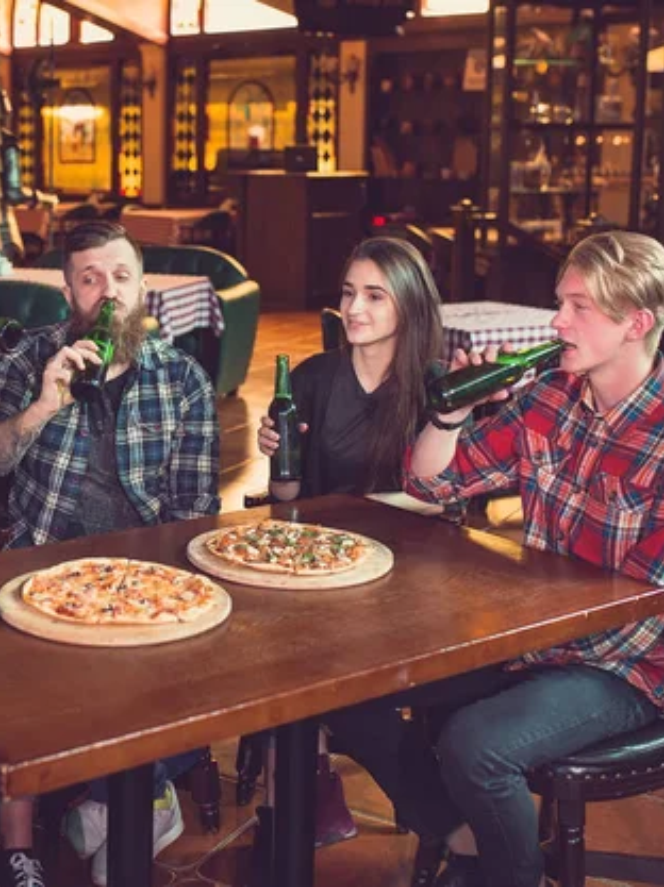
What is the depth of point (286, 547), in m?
2.263
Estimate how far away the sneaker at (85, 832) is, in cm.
271.5
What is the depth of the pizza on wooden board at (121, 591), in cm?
201.6
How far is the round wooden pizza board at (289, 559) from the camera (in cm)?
215.6
